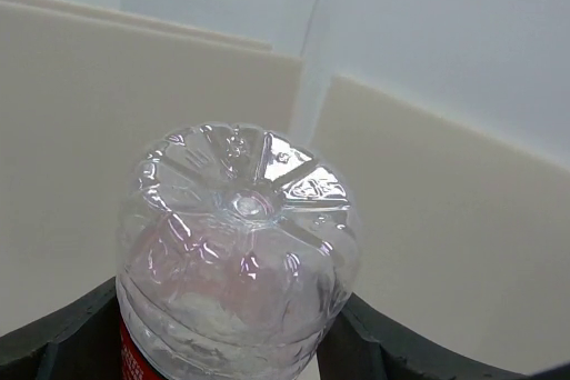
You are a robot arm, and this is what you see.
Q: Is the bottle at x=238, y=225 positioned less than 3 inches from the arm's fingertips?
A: Yes
